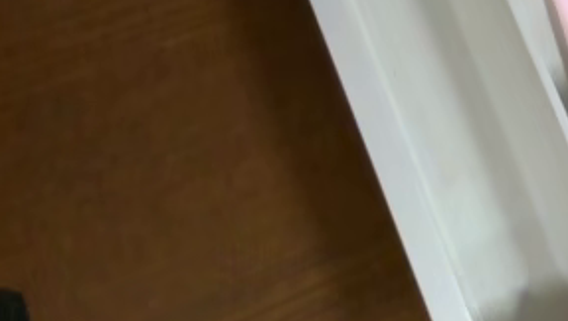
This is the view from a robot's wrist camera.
Depth of the surface at (137,149) from the viewer?

35.3 cm or so.

Depth of the surface at (545,151) from the viewer?

31.4 cm or so.

Depth of the surface at (501,191) from the viewer?

34.3 cm or so.

Depth of the surface at (533,163) from the viewer?

32.9 cm or so.

